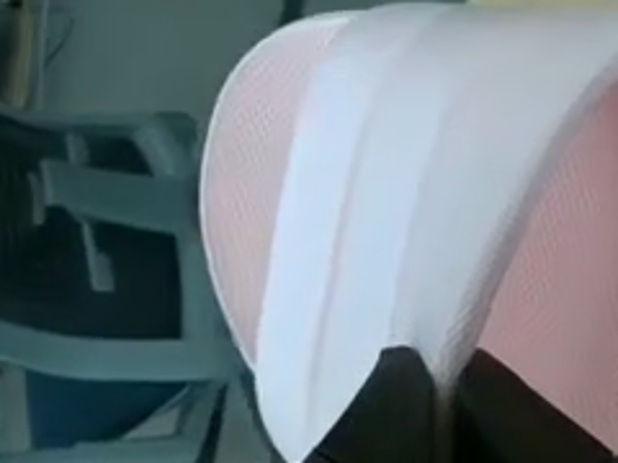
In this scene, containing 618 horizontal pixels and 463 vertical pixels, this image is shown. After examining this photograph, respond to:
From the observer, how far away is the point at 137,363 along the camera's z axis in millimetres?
1164

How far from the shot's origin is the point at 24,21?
3097 millimetres

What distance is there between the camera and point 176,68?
237.4 cm

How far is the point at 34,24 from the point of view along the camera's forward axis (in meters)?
3.05

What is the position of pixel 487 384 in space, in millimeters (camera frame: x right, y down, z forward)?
(19, 17, 89)

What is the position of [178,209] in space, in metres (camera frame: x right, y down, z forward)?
(-0.199, -0.034, 1.310)

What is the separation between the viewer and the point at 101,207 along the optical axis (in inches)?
47.91

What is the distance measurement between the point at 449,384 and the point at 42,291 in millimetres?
1108

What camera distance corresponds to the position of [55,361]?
109.6 cm

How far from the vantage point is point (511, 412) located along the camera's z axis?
8.2 cm

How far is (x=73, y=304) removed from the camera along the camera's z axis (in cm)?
115.2

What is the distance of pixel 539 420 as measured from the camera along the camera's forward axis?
0.08m

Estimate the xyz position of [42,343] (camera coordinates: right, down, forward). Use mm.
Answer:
(-340, 144, 1092)
